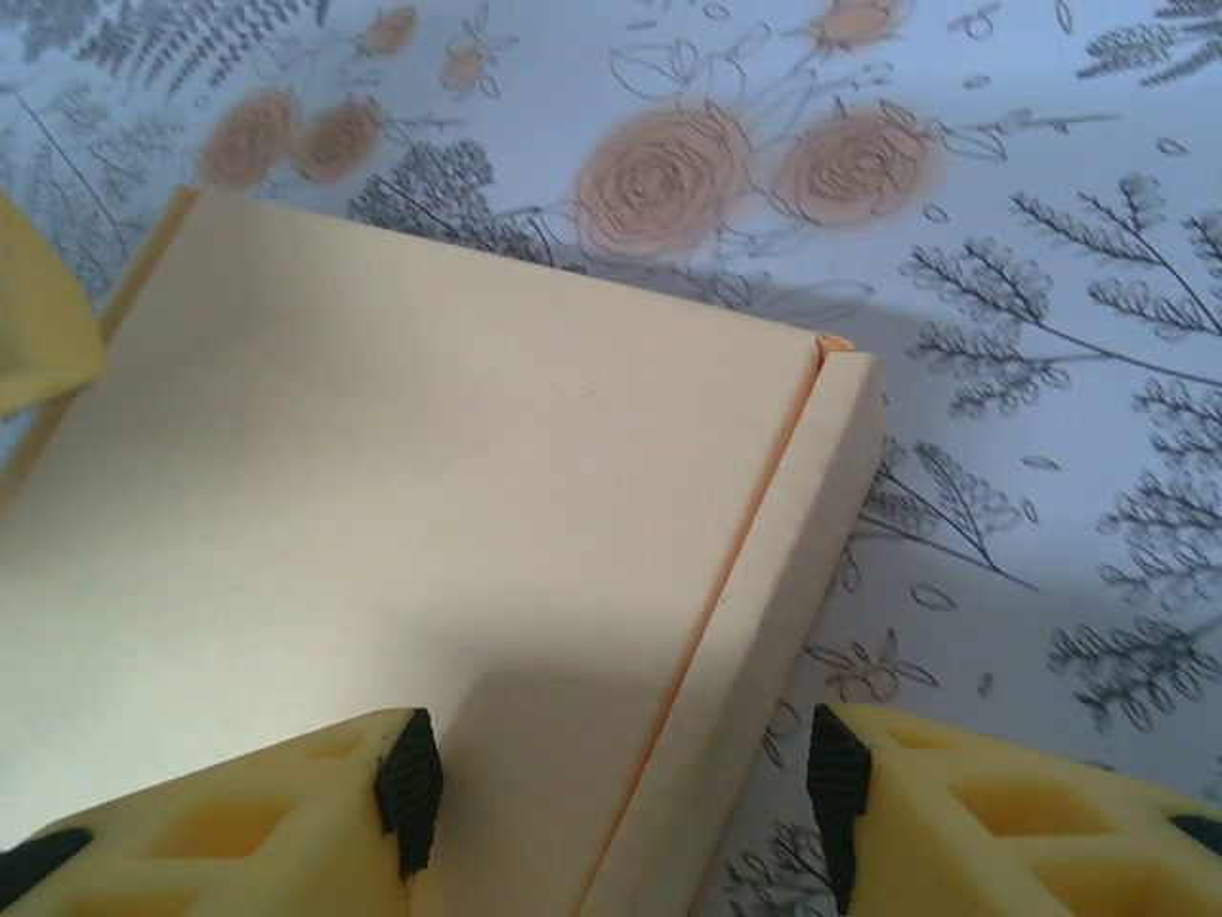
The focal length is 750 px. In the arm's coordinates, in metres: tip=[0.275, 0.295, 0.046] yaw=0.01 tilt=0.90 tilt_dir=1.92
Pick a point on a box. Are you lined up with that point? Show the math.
Box: pixel (421, 516)
Spot straight below the gripper: (626, 742)
Error right in the image: about -0.029 m
Error up in the image: about 0.031 m
Image right, in the arm's axes = (cos(yaw), sin(yaw)) = (cos(0.01), sin(0.01)) = (1.000, 0.010)
Image up, in the arm's axes = (-sin(yaw), cos(yaw)) = (-0.010, 1.000)
Move = error right * image right + error up * image up = -0.029 * (1.000, 0.010) + 0.031 * (-0.010, 1.000) = (-0.029, 0.031) m
New position = tip + move = (0.275, 0.295) + (-0.029, 0.031) = (0.246, 0.326) m
Length of the move = sqrt((-0.029)^2 + 0.031^2) = 0.042 m
Lined up (within 0.02 m)? 0.042 >= 0.02, so no
